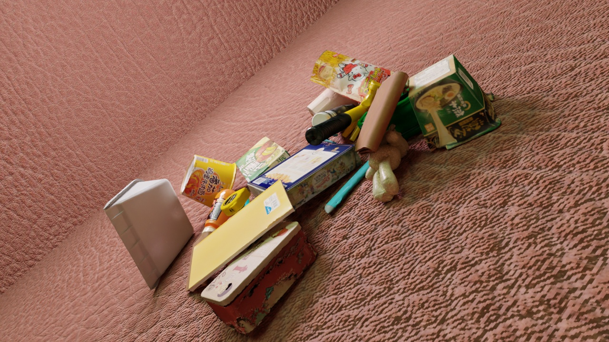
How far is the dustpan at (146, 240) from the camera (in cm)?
108.3
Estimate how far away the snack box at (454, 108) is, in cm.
68.8
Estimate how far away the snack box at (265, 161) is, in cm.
108.7
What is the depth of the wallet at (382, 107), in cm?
71.6
